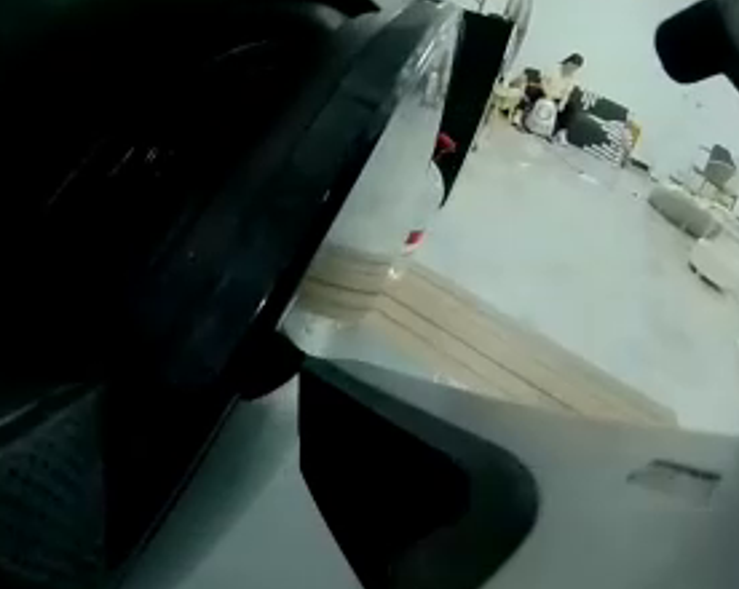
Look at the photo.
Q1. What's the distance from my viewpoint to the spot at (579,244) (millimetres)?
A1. Looks like 2378 millimetres.

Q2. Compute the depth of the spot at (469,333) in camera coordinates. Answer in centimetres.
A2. About 136.7 centimetres from the camera.

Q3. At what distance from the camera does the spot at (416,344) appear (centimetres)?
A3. The spot at (416,344) sits about 121.2 centimetres away.

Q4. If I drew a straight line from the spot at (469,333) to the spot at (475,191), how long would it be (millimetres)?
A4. 1292 millimetres or so.

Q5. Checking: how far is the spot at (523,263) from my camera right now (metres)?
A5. Roughly 1.998 metres.

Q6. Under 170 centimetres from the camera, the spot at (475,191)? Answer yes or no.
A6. no

